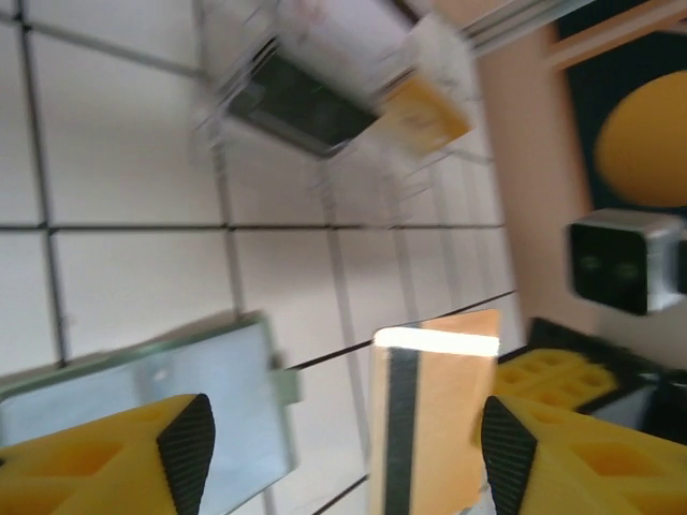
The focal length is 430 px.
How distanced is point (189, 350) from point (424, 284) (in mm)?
275

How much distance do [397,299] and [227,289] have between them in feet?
0.62

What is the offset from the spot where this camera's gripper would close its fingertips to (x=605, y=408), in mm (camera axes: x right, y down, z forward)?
(98, 21, 64)

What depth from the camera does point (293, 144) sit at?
29.0 centimetres

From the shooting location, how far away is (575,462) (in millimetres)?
63

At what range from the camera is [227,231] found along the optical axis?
27.2 cm

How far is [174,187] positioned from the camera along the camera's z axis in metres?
0.25

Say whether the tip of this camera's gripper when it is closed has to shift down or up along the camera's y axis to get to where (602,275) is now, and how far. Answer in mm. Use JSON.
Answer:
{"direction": "up", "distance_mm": 27}

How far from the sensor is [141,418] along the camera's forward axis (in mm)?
77

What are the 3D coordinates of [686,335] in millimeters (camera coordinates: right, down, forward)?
(461, 101, 562)

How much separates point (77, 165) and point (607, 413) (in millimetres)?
259

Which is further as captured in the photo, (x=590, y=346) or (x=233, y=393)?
(x=233, y=393)

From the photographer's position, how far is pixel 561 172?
2.125 feet

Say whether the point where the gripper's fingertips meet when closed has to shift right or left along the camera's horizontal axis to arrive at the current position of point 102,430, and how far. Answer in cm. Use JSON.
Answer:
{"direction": "left", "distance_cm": 4.3}

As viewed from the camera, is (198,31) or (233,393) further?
(198,31)

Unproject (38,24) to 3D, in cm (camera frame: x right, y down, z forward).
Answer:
(-14.8, -11.5, 20.6)

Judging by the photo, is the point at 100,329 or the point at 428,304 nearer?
the point at 100,329

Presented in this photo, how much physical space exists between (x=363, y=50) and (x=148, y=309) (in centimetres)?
20.5

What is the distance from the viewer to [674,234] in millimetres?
171

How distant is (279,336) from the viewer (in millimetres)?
290

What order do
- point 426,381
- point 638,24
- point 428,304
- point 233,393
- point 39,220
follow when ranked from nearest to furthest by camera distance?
point 426,381, point 39,220, point 233,393, point 428,304, point 638,24

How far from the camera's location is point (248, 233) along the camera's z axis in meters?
0.28

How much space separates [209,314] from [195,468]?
171mm

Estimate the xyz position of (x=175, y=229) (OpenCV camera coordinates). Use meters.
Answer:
(-0.096, -0.018, 0.244)

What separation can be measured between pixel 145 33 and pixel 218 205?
0.353ft

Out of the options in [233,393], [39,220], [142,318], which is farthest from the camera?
[233,393]

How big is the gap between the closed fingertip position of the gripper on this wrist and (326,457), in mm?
238
